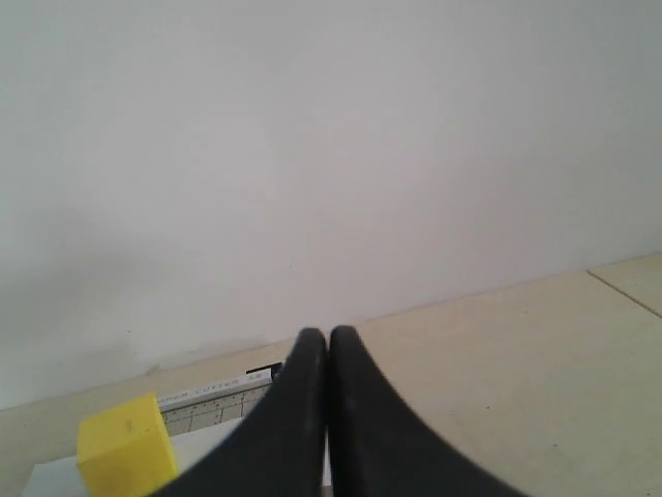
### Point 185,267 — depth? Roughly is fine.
0.64 m.

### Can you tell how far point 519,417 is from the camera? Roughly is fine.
0.46 m.

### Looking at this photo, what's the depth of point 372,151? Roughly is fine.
0.61 m.

